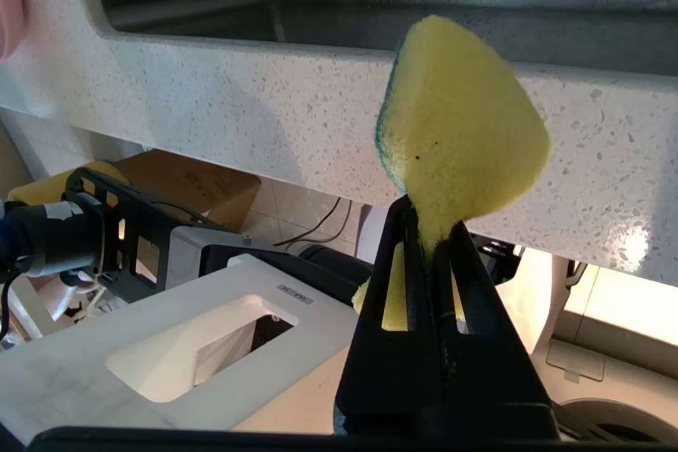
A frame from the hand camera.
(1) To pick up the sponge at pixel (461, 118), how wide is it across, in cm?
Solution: about 5.4 cm
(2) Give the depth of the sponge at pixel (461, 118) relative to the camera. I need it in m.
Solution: about 0.127 m
